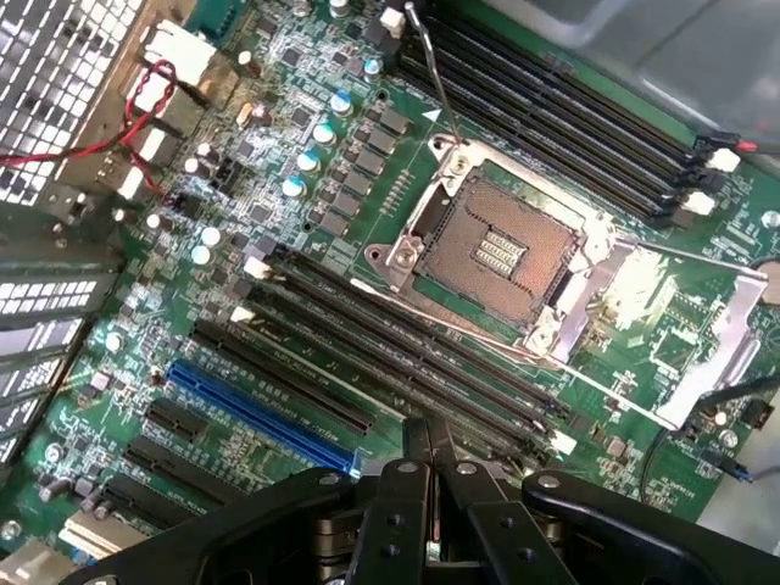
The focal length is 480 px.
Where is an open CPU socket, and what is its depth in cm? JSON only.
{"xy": [492, 251], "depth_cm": 21.3}
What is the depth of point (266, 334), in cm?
21.3
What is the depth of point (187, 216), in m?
0.208
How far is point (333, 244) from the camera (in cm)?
21.4
